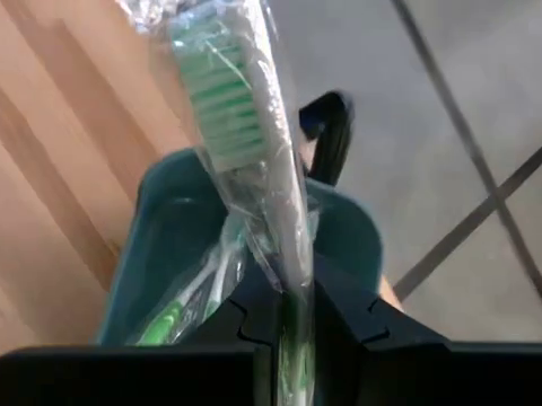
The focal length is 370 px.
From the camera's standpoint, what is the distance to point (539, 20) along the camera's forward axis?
1973 mm

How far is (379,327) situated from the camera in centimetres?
6.3

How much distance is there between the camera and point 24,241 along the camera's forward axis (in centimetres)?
20.9

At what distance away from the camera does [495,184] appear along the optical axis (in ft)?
5.602

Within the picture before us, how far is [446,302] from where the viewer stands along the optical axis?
151.7cm

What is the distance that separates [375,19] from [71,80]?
1.524m

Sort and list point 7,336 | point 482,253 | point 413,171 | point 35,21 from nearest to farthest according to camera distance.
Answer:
point 7,336
point 35,21
point 413,171
point 482,253

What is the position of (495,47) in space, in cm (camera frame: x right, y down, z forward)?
(109.3, -75.8, 179.9)

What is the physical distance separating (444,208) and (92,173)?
61.93 inches

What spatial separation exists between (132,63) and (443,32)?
1.781 m

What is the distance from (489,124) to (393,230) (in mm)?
787

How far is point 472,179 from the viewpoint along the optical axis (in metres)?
1.647

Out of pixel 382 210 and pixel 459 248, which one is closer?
pixel 382 210

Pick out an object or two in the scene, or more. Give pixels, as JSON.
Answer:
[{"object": "green-bristled toothbrush", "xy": [235, 124]}]

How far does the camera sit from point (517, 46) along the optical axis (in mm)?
1879

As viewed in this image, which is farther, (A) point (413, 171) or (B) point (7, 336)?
(A) point (413, 171)

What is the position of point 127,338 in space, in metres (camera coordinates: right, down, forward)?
(-0.082, 0.077, 0.203)

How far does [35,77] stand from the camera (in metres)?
0.219
